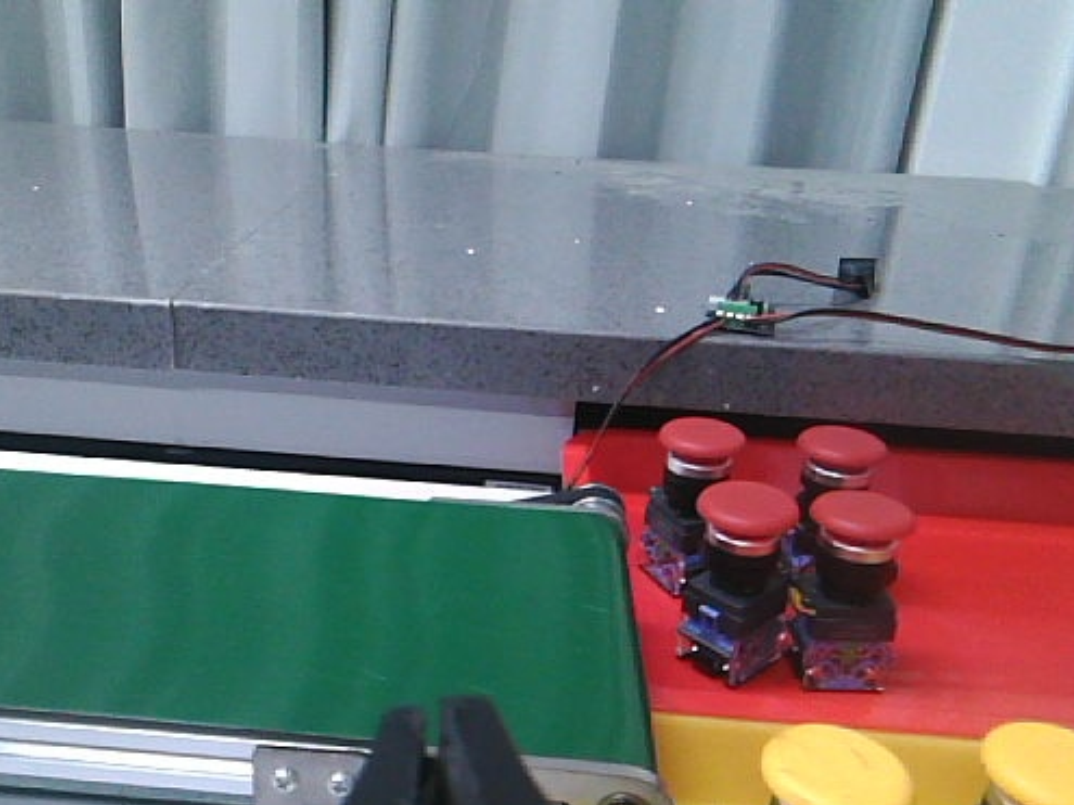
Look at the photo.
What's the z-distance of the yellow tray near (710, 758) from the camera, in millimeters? Approx. 370 millimeters.
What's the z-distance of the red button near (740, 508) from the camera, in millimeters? Approx. 409 millimeters.
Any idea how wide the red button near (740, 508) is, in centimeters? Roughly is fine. Approx. 4 centimeters.
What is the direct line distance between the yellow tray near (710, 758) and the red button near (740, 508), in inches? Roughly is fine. Approx. 4 inches.
